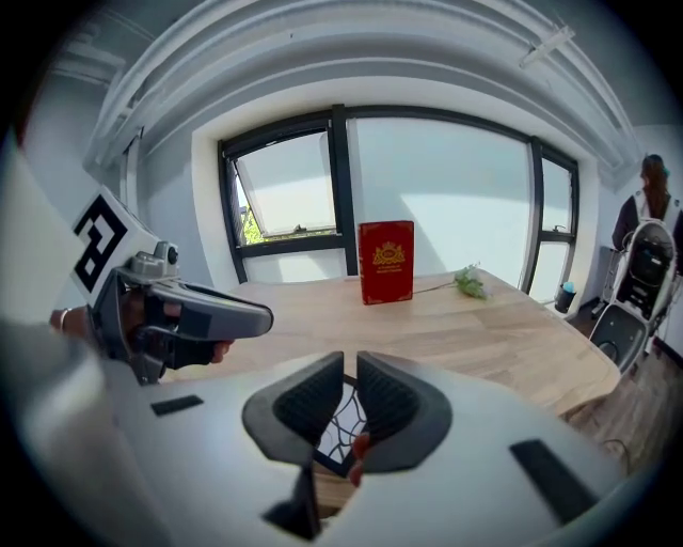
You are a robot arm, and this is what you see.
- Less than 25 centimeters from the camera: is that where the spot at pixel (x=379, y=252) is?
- No
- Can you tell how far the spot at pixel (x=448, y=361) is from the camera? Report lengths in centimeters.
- 27.9 centimeters
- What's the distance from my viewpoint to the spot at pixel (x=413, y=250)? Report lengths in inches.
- 19.1 inches
